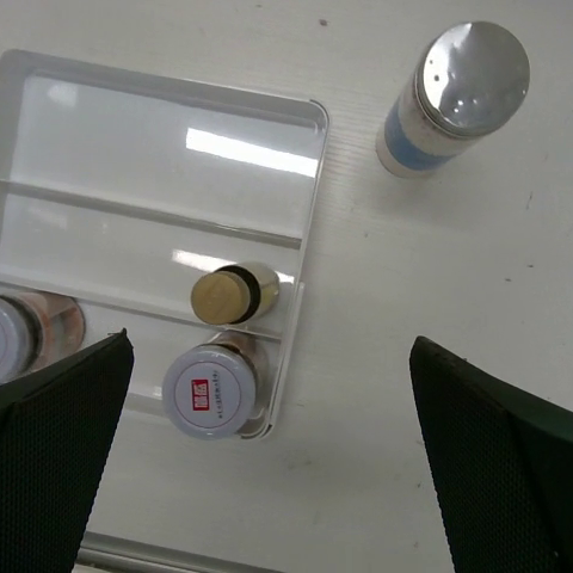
The squat silver-lidded jar at (468, 84) has a width of 0.050 m.
The squat silver-lidded jar at (468, 84) has a depth from the camera of 0.244 m.
